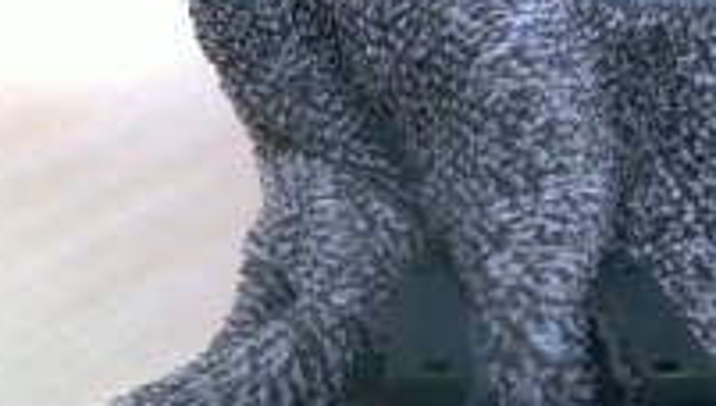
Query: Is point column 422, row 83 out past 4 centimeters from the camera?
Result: yep
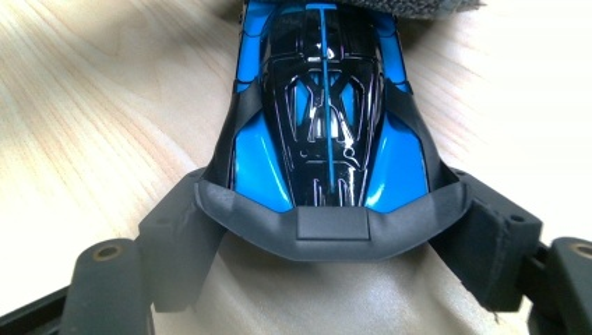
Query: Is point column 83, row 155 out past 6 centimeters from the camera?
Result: yep
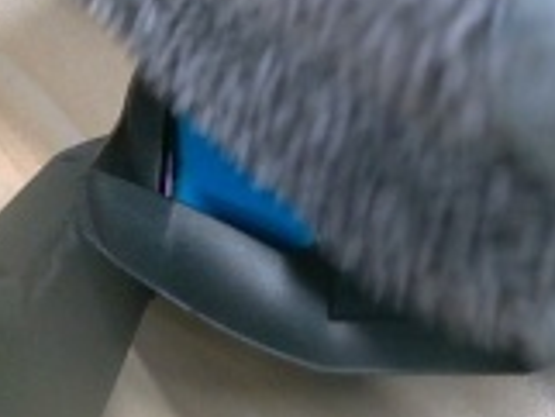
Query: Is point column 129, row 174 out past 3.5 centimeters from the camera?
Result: yep
